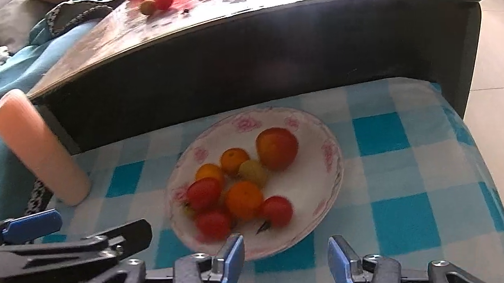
<question>If a robot sorting these two by position mixed up its rule and ordered them left-to-right instead of right-to-left, which comes first, the rounder red tomato at (204, 193) or the ribbed pink cylinder at (27, 132)?
(A) the ribbed pink cylinder
(B) the rounder red tomato</question>
<answer>A</answer>
<question>After mirroring the image horizontally, which of the two has the smaller x coordinate, the ribbed pink cylinder at (27, 132) or the rounder red tomato at (204, 193)?
(A) the rounder red tomato
(B) the ribbed pink cylinder</question>
<answer>A</answer>
